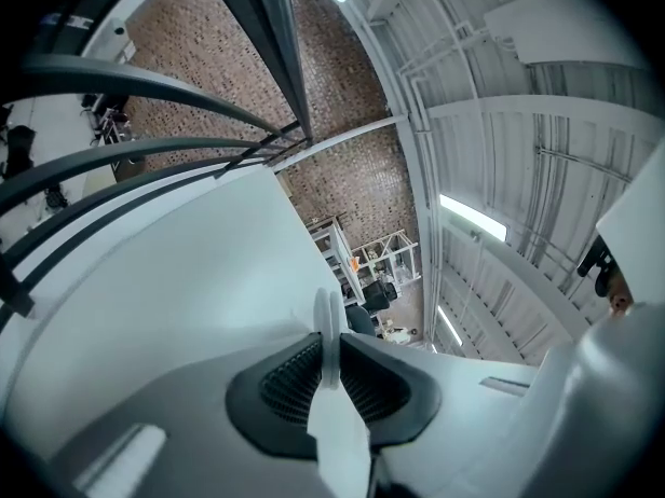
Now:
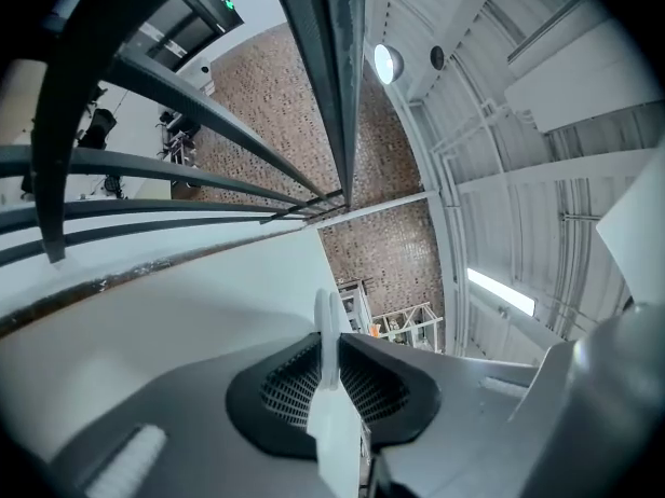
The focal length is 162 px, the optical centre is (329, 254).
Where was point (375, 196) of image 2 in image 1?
[338, 125]
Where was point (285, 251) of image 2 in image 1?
[228, 201]
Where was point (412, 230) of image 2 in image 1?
[382, 158]
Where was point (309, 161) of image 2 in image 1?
[258, 96]
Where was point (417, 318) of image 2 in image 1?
[393, 245]
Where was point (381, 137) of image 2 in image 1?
[339, 60]
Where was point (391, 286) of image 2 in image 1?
[365, 217]
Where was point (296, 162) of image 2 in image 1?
[243, 101]
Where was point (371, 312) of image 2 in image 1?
[350, 245]
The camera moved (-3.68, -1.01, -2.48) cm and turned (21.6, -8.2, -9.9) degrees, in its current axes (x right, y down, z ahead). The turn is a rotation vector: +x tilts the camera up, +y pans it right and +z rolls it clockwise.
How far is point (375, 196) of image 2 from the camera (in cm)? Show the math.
Same point in image 1: (338, 125)
Lens distortion: too large to triangulate
Depth by eye ≈ 269.4 cm
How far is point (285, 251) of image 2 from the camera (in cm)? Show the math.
Same point in image 1: (228, 201)
Lens distortion: too large to triangulate
Depth by eye ≈ 30.6 cm
